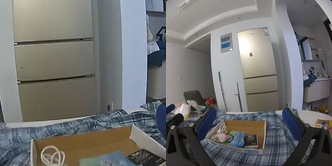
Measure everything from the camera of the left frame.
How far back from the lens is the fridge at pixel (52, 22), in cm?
Roughly 115.0 cm from the viewpoint.

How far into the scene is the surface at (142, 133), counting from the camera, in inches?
That's 16.0 in.

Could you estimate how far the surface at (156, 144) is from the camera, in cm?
The surface at (156, 144) sits about 35.8 cm away.

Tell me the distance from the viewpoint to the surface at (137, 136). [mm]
Roughly 428 mm.

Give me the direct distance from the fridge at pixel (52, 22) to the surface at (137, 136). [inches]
It comes to 37.1 in.

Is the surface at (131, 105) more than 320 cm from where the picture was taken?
no

